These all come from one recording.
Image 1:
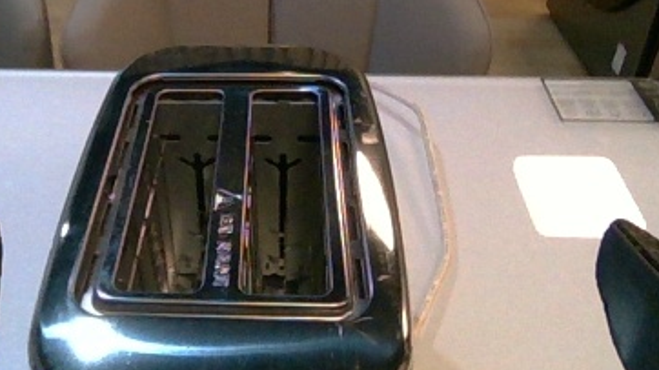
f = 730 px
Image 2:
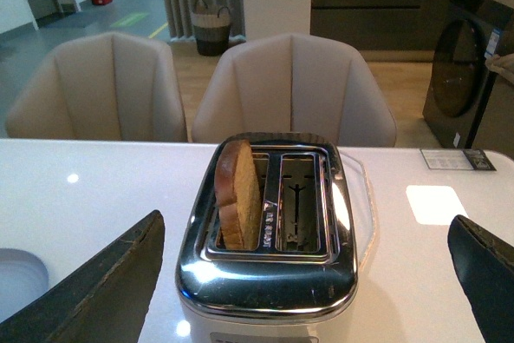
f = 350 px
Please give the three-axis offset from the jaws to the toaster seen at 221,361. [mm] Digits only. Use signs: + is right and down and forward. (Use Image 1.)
[-15, +153, +101]

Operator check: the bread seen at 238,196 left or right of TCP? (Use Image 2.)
left

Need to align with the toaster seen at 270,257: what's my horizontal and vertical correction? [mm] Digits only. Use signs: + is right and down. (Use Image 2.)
[-14, +150]

